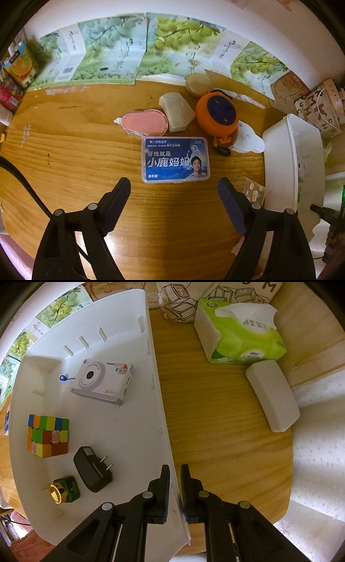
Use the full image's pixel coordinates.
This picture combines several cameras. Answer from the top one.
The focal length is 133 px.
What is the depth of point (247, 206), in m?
0.068
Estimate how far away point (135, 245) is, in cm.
15.6
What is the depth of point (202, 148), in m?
0.177
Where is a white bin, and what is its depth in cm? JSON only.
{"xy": [280, 163], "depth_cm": 18.0}
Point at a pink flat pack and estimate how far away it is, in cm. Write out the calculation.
Pixel: (143, 123)
Opposite edges: (117, 124), (168, 121)
Span in the image = √((168 − 117)² + (124 − 121)²) = 51 px
Physical span ≈ 7.8 cm
Distance = focal length × physical span ÷ span in the image = 133 × 7.8 ÷ 51 = 20.3 cm
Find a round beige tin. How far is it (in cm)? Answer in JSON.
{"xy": [197, 84], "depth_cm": 22.4}
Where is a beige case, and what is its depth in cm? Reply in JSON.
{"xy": [177, 112], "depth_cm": 19.4}
